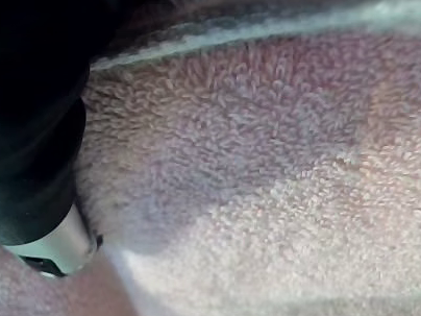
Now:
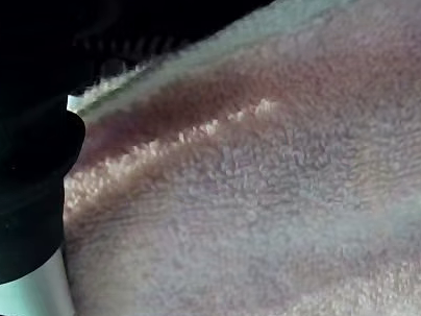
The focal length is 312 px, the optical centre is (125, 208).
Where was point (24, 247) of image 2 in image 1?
on the gripper
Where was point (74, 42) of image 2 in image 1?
on the gripper
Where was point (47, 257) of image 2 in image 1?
on the gripper
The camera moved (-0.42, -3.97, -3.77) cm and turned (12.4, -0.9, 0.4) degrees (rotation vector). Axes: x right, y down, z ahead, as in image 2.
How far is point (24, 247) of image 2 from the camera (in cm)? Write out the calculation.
Same point in image 1: it moves with the camera, so can't triangulate
Depth ≈ 6.5 cm
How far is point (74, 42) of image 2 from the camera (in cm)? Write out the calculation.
Same point in image 1: it moves with the camera, so can't triangulate
Depth ≈ 5.8 cm
